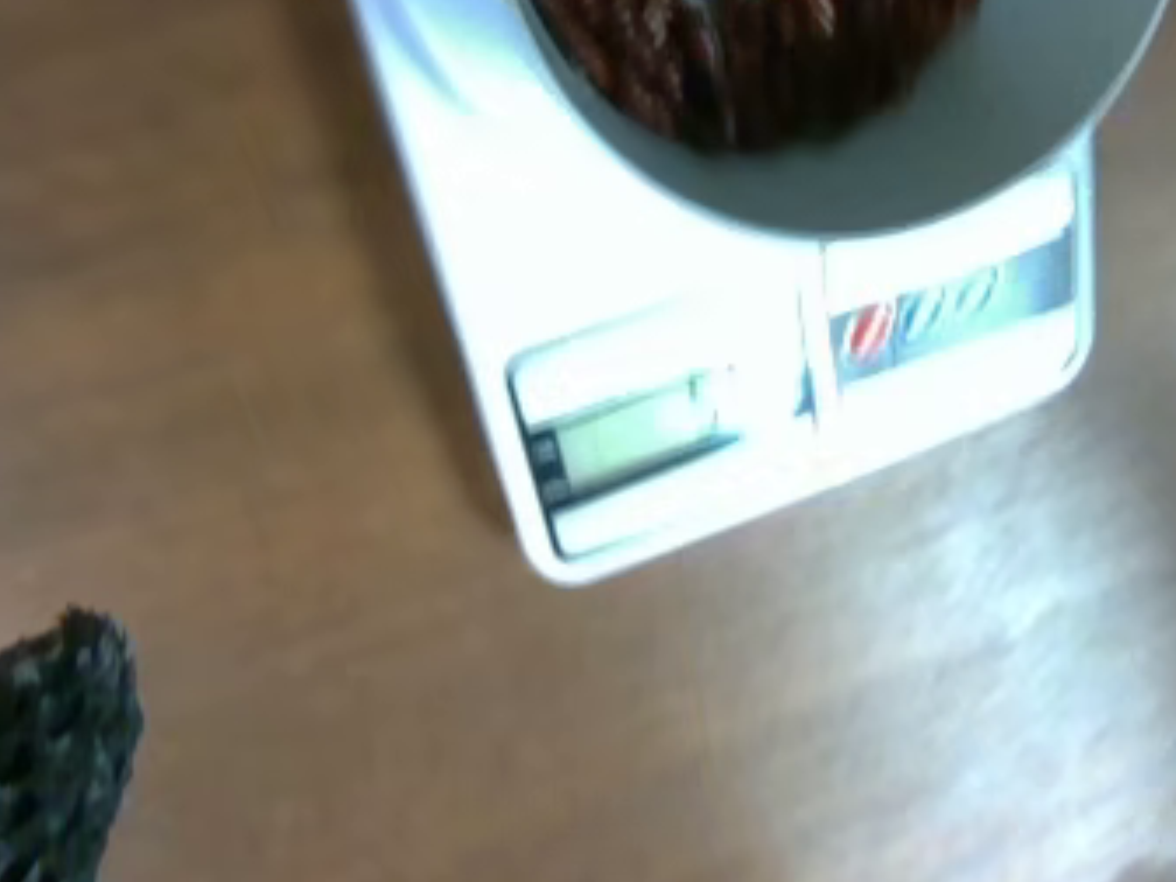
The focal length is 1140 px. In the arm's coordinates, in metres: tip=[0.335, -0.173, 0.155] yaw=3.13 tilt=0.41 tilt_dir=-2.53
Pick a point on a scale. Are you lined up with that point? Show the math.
Scale: pixel (719, 365)
Going straight down, the gripper lands at: (441, 314)
Offset right in the picture: about 0.061 m
Offset up in the picture: about -0.016 m
Picture right, in the arm's axes = (cos(yaw), sin(yaw)) = (cos(3.13), sin(3.13)) = (-1.000, 0.012)
Picture up, in the arm's axes = (-sin(yaw), cos(yaw)) = (-0.012, -1.000)
Move = offset right * picture right + offset up * picture up = 0.061 * (-1.000, 0.012) + (-0.016) * (-0.012, -1.000) = (-0.061, 0.017) m
New position = tip + move = (0.335, -0.173) + (-0.061, 0.017) = (0.274, -0.156) m
Length of the move = sqrt((-0.061)^2 + 0.017^2) = 0.063 m
Lined up (within 0.02 m)? 0.063 >= 0.02, so no
